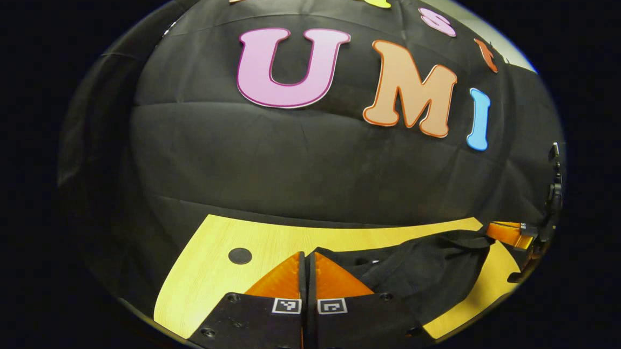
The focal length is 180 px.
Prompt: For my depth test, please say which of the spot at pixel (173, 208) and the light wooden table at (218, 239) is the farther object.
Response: spot at pixel (173, 208)

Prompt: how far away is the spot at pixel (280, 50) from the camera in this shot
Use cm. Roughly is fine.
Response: 33

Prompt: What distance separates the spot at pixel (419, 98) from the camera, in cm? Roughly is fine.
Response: 37

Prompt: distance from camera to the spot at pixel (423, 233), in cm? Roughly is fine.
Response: 45

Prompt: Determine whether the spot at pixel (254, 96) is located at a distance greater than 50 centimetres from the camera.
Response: no

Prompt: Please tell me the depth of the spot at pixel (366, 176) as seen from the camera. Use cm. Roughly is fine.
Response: 47

